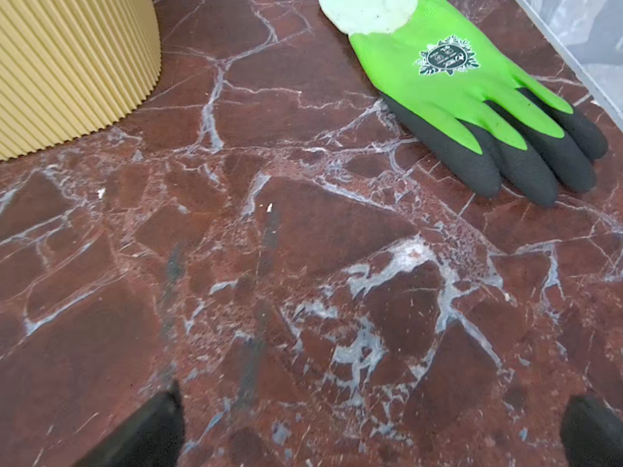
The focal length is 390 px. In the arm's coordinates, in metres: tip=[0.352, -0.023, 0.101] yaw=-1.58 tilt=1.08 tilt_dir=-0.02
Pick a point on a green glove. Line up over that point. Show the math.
Green glove: pixel (445, 76)
Spot straight below the gripper: (360, 443)
Offset right in the picture ≈ 0.058 m
Offset up in the picture ≈ 0.200 m
Picture right, in the arm's axes = (cos(yaw), sin(yaw)) = (cos(-1.58), sin(-1.58)) = (-0.009, -1.000)
Picture up, in the arm's axes = (-sin(yaw), cos(yaw)) = (1.000, -0.009)
Move = offset right * picture right + offset up * picture up = 0.058 * (-0.009, -1.000) + 0.200 * (1.000, -0.009) = (0.199, -0.060) m
New position = tip + move = (0.352, -0.023) + (0.199, -0.060) = (0.551, -0.083) m
Length of the move = sqrt(0.199^2 + (-0.060)^2) = 0.208 m
Lined up already (within 0.02 m)? 0.208 >= 0.02, so no
